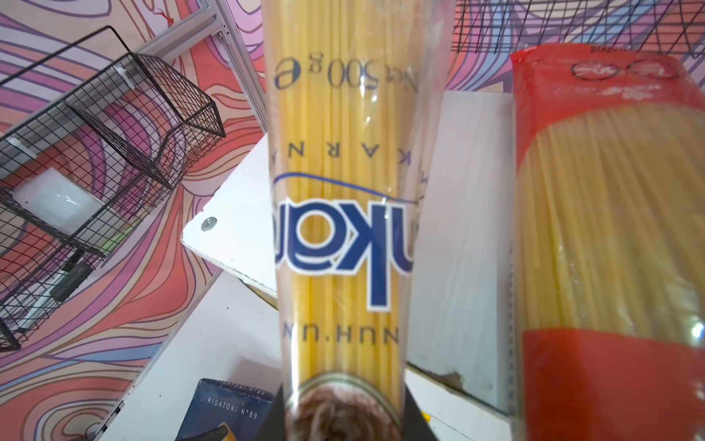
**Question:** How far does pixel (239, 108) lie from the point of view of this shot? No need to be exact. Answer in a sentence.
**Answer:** Pixel (239, 108) is at a depth of 23 in.

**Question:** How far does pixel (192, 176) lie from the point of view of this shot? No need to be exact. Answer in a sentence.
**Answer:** Pixel (192, 176) is at a depth of 22 in.

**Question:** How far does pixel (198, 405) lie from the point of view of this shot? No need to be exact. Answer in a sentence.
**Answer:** Pixel (198, 405) is at a depth of 15 in.

